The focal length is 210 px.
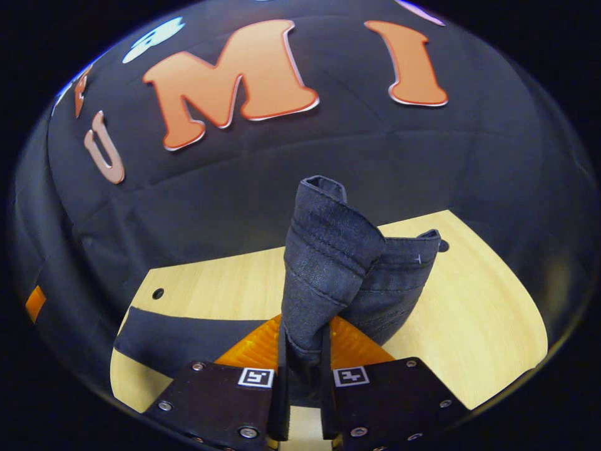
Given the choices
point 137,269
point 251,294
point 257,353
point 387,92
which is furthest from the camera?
point 137,269

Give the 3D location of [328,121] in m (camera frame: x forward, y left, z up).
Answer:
(0.336, -0.053, 0.227)

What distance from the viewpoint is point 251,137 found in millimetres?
356

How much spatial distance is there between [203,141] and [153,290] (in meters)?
0.555

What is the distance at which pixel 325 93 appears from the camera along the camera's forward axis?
0.295m

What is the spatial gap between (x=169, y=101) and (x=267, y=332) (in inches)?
19.31

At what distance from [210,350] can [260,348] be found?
307 mm

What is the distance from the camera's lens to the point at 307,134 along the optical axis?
35.6 centimetres

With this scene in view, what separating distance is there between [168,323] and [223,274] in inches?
8.83

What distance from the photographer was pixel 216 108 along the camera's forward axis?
305 millimetres

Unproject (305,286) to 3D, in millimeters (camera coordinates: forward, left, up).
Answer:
(99, -2, -36)

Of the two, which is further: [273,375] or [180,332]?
[180,332]

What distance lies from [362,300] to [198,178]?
1.465ft

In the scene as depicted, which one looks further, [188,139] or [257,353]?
[188,139]

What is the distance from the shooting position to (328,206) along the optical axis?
9.1 centimetres

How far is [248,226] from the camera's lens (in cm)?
51.6

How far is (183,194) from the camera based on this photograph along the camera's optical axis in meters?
0.448

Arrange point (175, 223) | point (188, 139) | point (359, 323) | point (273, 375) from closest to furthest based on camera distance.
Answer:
point (273, 375)
point (359, 323)
point (188, 139)
point (175, 223)

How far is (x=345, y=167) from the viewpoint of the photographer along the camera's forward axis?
40.7 centimetres

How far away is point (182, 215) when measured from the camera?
19.45 inches

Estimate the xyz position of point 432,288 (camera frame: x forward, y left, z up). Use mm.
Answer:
(336, -278, -148)

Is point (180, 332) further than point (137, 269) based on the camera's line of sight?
No

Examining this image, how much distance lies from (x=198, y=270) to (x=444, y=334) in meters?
0.668
